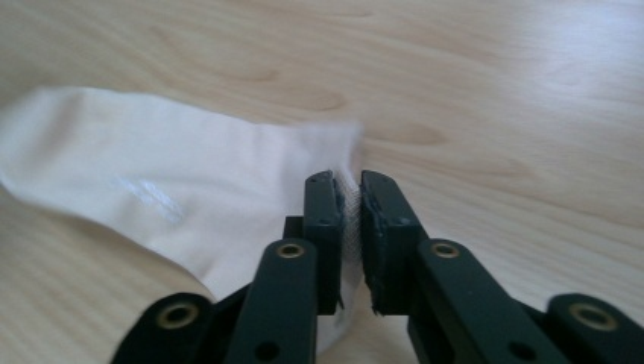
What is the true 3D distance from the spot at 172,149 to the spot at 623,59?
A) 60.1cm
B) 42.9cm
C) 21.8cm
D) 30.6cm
C
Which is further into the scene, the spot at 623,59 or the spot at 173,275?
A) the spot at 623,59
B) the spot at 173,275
A
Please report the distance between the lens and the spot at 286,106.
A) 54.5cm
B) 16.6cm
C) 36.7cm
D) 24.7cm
B
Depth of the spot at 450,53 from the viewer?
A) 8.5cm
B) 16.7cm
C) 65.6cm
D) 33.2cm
B
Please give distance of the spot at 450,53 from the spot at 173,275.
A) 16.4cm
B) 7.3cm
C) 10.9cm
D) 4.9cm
A
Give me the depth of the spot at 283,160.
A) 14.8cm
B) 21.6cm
A
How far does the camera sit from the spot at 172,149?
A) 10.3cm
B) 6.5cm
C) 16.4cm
C
